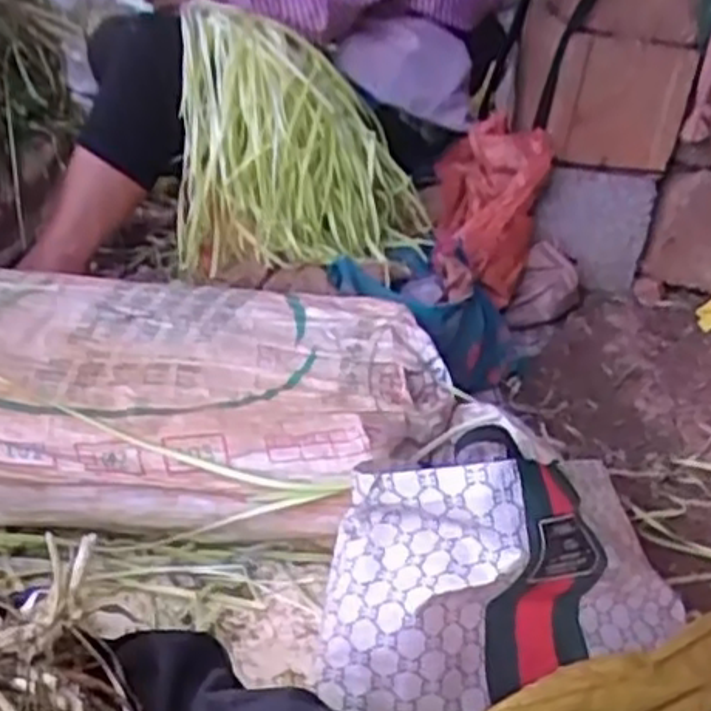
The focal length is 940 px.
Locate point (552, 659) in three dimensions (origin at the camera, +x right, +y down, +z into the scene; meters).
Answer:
(0.167, 0.257, 0.784)

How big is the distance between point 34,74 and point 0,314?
63.4 cm

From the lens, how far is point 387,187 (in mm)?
1281

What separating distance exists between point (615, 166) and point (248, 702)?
1.110m

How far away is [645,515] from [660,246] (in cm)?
55.1

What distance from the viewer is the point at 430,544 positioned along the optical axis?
0.739 metres

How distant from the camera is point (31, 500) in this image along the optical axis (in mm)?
894

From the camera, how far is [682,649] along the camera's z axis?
0.781 metres

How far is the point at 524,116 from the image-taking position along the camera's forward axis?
1.367m

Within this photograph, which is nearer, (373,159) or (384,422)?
(384,422)

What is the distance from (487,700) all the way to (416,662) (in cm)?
7.4

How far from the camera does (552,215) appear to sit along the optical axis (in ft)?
4.534

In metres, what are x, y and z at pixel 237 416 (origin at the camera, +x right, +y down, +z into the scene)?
(-0.116, 0.060, 0.925)

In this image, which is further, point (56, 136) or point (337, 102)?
point (56, 136)

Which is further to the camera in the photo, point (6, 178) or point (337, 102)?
point (6, 178)

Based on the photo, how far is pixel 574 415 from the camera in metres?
1.234

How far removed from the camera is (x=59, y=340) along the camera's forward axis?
1062 mm

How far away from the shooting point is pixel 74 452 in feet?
2.906

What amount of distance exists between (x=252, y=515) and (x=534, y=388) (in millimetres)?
549

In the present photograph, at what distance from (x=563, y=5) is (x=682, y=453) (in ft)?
2.212

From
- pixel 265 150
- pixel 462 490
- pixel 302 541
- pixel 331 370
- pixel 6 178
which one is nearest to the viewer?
pixel 462 490

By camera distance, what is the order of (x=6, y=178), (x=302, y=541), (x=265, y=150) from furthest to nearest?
(x=6, y=178), (x=265, y=150), (x=302, y=541)

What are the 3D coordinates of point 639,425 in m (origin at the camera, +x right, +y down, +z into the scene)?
(0.370, 0.092, 1.220)
